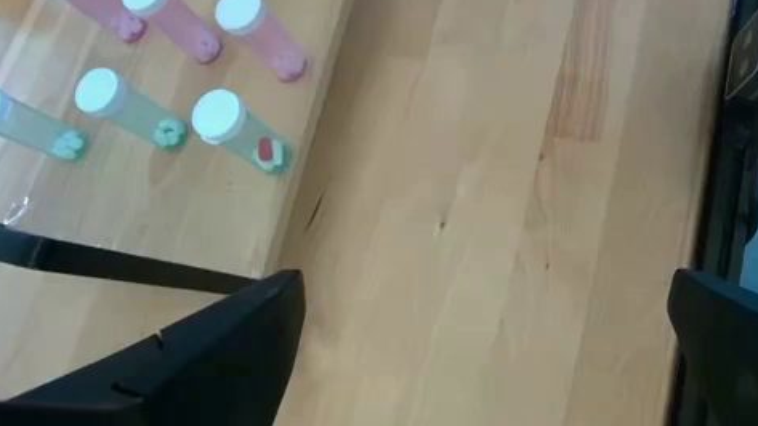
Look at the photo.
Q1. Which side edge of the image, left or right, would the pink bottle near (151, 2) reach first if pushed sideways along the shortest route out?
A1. left

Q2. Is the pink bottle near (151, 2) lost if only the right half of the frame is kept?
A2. yes

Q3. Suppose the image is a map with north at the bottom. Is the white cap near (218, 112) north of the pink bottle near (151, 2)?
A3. yes

